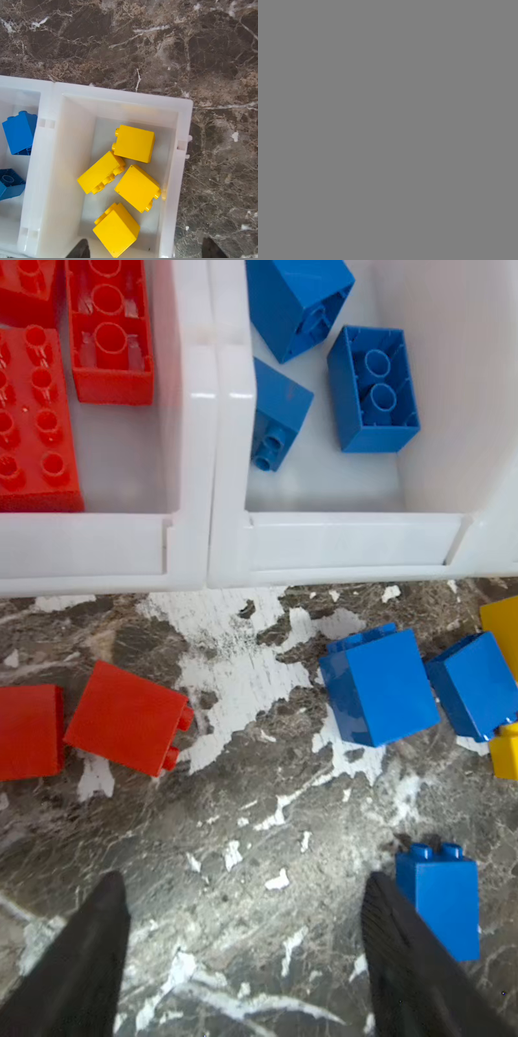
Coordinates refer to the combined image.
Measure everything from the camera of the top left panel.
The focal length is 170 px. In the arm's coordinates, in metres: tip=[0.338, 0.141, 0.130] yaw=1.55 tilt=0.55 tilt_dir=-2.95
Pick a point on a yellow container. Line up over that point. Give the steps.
Yellow container: pixel (121, 105)
Where the gripper would land: (153, 206)
Gap right in the picture ≈ -0.025 m
Gap up in the picture ≈ 0.091 m
Picture right, in the arm's axes = (cos(yaw), sin(yaw)) = (cos(1.55), sin(1.55)) = (0.021, 1.000)
Picture up, in the arm's axes = (-sin(yaw), cos(yaw)) = (-1.000, 0.021)
Move = gap right × picture right + gap up × picture up = -0.025 × (0.021, 1.000) + 0.091 × (-1.000, 0.021) = (-0.092, -0.023) m
Target = tip + move = (0.338, 0.141) + (-0.092, -0.023) = (0.246, 0.118) m
Distance to move = √((-0.092)² + (-0.023)²) = 0.095 m
Lined up already (within 0.02 m)? 0.095 ≥ 0.02, so no
